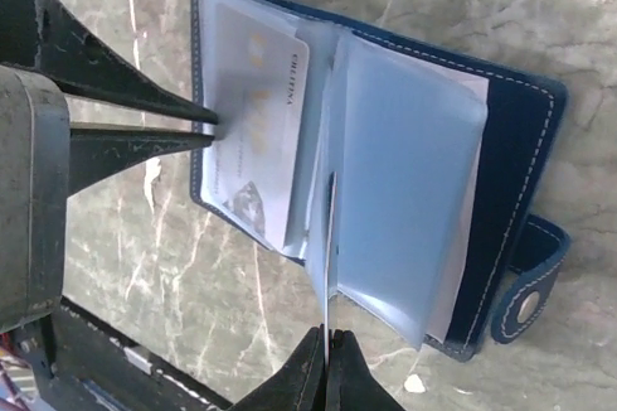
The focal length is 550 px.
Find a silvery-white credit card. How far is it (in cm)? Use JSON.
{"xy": [254, 71], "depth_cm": 20.7}
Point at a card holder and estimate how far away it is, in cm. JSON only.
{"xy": [518, 246], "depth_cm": 17.7}
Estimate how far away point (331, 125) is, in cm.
19.4
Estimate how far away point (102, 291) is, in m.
0.370
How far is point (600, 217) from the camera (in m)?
0.163
